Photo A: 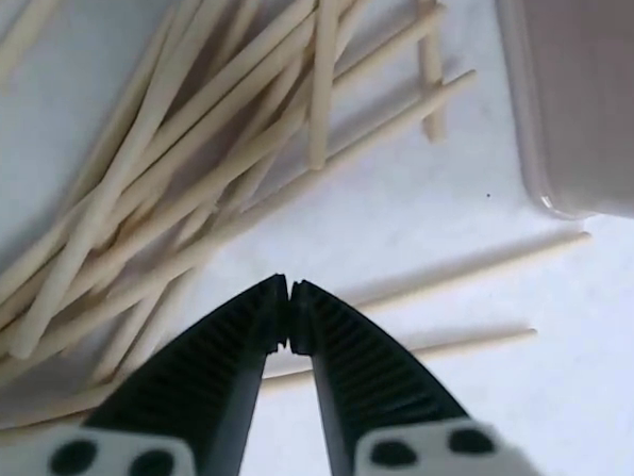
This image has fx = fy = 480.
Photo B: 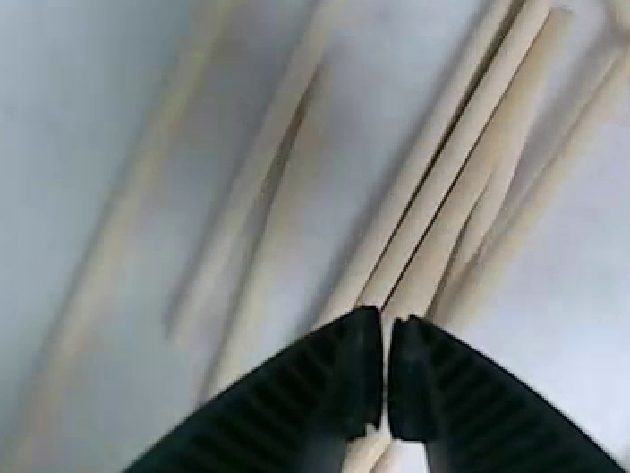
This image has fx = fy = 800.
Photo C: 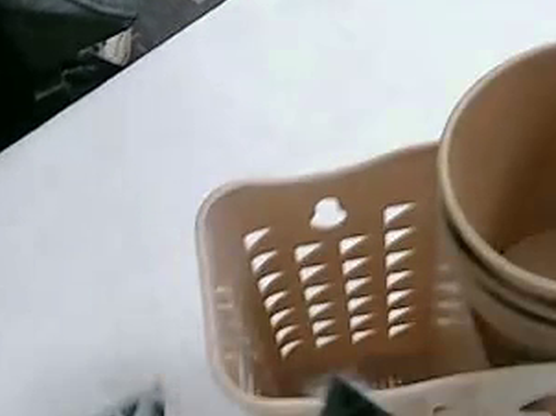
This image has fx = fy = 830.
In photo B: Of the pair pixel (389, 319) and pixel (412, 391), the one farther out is pixel (389, 319).
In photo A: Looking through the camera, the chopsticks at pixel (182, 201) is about 141mm away.
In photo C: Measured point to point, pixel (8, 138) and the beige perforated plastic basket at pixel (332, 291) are 401mm apart.
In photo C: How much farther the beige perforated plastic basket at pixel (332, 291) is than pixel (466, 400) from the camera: 74mm.
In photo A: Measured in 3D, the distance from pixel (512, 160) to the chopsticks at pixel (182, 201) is 110mm.
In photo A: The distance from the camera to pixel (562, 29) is 136mm.
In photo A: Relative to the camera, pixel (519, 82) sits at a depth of 157mm.
